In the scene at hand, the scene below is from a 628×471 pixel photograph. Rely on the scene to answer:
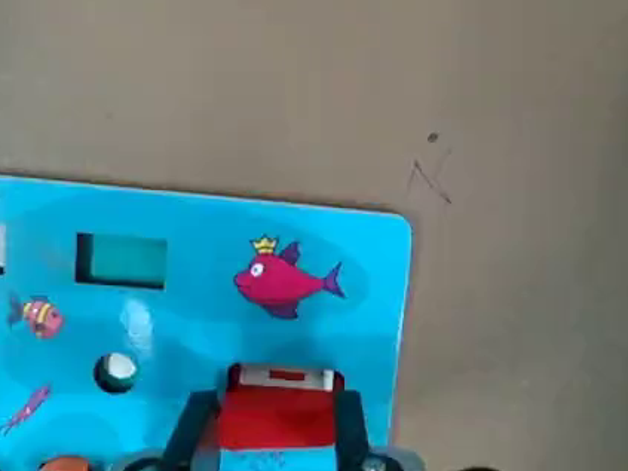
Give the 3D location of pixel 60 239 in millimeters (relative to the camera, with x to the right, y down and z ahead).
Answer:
(-76, 1, 172)

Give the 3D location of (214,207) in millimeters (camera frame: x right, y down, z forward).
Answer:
(-30, -8, 171)

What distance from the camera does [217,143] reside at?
17.0 cm

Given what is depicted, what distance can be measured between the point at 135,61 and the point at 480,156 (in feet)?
0.348

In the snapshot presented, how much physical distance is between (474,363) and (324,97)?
95 mm

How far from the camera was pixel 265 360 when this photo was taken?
7.04 inches

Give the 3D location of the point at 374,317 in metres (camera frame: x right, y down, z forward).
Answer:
(0.019, 0.025, 0.177)

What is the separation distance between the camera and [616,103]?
0.561 ft

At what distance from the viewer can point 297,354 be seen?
17.9cm

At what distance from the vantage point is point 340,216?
0.172 meters

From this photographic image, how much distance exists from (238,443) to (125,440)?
4.4cm

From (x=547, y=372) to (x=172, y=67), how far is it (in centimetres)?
14.9

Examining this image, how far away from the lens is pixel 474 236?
0.579ft

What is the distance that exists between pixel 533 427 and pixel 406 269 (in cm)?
6.8

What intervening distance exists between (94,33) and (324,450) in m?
0.145

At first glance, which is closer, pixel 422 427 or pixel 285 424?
pixel 285 424

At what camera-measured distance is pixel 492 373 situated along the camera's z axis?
0.183 meters

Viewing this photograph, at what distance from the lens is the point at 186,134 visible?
17.0 cm

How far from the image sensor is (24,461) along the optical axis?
18.1cm

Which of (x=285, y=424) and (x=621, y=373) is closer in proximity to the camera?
(x=285, y=424)
